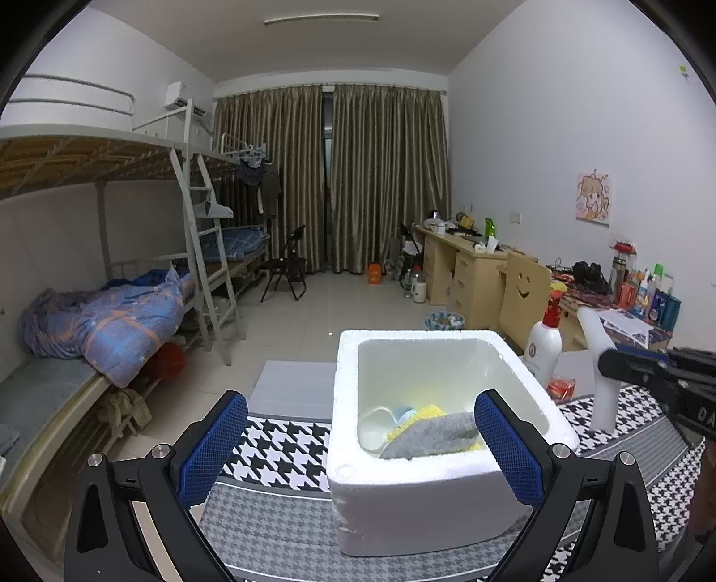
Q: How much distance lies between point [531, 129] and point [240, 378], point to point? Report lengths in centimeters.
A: 283.6 cm.
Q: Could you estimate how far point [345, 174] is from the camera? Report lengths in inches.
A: 131.5 in.
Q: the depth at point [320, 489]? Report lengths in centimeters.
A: 26.8 cm.
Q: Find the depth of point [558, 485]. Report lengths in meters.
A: 0.050 m.
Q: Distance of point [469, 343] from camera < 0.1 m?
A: No.
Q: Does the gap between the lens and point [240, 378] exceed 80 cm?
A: Yes.
